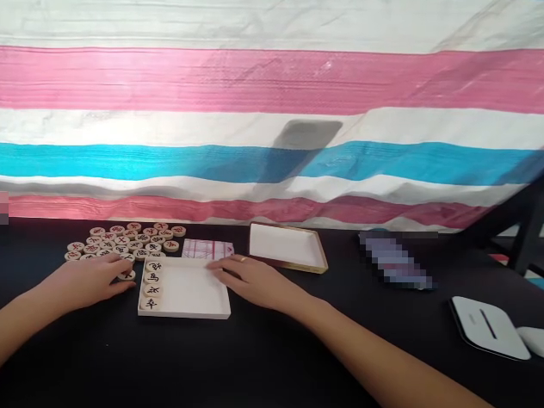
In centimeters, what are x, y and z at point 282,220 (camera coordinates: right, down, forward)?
(1.8, 4.3, 57.8)

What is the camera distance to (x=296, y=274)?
1.562ft

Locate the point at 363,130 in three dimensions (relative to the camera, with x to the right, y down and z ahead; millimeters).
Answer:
(113, -129, 482)

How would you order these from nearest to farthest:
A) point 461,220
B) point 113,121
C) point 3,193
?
1. point 113,121
2. point 3,193
3. point 461,220

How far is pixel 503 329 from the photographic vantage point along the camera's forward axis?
0.487 meters

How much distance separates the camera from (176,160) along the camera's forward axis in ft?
1.296

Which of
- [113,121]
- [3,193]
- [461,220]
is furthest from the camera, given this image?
[461,220]

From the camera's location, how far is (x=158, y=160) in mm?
386

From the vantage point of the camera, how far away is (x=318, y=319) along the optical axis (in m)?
0.321

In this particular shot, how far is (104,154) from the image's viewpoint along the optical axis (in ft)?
1.144

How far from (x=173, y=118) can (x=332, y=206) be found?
1.237 feet

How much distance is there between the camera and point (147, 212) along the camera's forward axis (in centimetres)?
48.7

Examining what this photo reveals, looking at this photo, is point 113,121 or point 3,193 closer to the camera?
point 113,121

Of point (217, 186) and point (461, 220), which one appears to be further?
point (461, 220)

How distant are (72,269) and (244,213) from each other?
348 millimetres

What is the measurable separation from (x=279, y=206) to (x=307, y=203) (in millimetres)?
46

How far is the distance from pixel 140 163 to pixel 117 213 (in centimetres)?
16.5

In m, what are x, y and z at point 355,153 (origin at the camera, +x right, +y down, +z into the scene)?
(0.111, -0.094, 0.507)

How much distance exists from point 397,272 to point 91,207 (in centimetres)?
53.9

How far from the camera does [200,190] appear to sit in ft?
1.459

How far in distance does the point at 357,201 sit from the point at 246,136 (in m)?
0.303

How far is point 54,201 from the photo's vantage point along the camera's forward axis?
15.51 inches
